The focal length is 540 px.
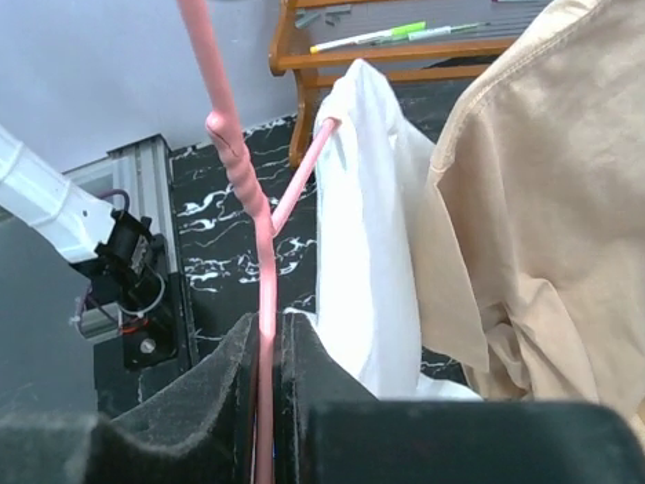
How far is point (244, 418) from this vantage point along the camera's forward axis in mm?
98

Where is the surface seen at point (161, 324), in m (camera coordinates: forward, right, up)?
(0.671, -0.202, -0.104)

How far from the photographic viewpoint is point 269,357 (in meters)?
0.124

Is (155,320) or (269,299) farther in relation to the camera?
(155,320)

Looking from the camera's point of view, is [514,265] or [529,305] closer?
[514,265]

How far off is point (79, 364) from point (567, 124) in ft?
2.017

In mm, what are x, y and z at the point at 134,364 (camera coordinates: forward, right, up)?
(653, -232, -151)

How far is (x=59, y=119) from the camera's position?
828 mm

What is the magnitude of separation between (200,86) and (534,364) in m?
0.628

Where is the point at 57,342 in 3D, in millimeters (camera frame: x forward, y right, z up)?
(701, -353, -134)

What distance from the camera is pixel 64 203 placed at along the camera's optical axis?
54.0 centimetres

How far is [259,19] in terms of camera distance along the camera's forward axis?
776mm

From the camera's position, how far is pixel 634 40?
307mm

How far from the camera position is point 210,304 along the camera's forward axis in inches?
27.04

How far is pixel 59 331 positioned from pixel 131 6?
447 millimetres

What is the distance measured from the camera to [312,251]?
70.1 cm

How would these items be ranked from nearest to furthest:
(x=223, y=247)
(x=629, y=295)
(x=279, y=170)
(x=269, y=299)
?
(x=269, y=299) → (x=629, y=295) → (x=223, y=247) → (x=279, y=170)

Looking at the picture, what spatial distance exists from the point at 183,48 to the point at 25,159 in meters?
0.355

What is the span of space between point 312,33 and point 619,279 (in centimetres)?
47.7

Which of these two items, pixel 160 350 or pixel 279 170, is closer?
pixel 160 350

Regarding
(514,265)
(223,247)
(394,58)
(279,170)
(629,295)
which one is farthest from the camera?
(279,170)

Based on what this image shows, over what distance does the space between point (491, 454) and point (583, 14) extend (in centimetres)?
29.9

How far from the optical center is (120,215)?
23.81 inches
